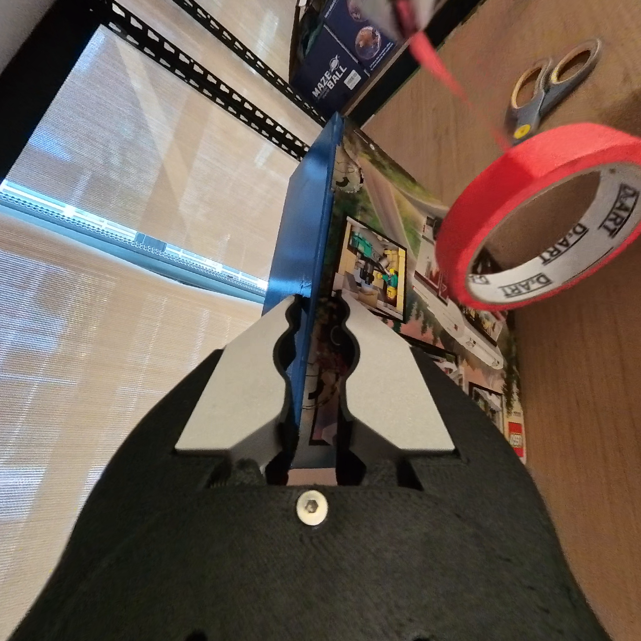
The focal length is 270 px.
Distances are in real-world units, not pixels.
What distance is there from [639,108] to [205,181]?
66.7cm

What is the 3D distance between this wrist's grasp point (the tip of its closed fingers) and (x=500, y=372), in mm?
206

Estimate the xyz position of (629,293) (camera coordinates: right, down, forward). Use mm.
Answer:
(268, -23, 233)

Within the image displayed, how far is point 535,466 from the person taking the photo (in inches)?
9.91

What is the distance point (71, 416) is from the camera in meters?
0.40

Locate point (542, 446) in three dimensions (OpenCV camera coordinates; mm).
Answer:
(208, 118, 252)

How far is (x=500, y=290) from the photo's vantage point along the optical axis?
0.16 metres

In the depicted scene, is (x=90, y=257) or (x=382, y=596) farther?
(x=90, y=257)

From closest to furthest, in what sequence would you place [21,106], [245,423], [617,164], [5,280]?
[245,423] → [617,164] → [5,280] → [21,106]

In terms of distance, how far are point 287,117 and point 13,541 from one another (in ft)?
3.33

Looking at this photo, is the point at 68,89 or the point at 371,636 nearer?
the point at 371,636

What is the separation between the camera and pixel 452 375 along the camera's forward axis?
0.20 m

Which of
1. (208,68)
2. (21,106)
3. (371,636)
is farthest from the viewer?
(208,68)

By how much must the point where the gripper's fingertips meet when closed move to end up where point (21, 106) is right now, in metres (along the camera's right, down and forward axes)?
(-0.465, -0.319, 0.266)

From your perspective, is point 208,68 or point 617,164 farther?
point 208,68

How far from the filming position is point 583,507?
0.22 m

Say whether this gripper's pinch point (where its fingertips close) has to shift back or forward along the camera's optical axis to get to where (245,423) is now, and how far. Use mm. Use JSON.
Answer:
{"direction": "back", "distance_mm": 83}

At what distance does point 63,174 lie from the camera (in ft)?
1.47

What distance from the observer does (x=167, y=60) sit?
584mm

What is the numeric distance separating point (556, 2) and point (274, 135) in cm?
57.5

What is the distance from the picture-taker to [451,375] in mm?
203

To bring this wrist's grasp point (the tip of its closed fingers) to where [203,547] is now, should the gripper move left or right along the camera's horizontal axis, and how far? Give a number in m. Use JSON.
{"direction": "left", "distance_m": 0.019}

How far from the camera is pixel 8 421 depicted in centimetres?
36.0

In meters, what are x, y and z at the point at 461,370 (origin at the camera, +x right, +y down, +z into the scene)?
(0.110, 0.039, 0.211)

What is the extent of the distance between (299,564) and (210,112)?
83.8cm

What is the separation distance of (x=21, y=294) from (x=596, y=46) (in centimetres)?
79.4

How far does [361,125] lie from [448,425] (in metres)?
0.99
